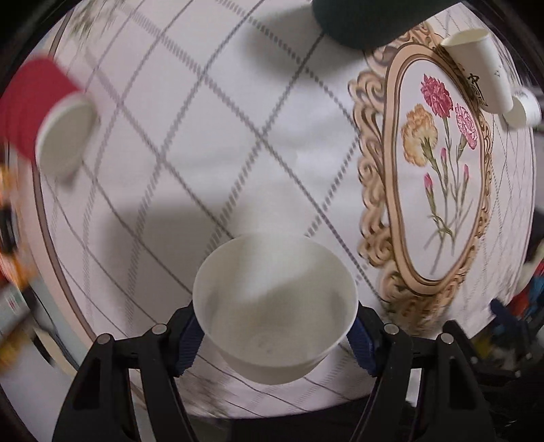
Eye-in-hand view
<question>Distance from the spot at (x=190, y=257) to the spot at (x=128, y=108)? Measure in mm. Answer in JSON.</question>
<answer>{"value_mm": 110}</answer>
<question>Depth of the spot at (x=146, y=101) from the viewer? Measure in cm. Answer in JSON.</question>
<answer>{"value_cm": 9.4}</answer>
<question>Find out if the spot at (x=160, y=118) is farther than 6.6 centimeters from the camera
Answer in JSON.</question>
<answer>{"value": true}</answer>
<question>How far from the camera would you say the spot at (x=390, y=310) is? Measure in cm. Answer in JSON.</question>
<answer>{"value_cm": 15.8}</answer>
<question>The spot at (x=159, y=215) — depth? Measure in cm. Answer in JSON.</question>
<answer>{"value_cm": 11.6}</answer>
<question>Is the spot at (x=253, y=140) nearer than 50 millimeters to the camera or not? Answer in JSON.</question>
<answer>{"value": false}</answer>
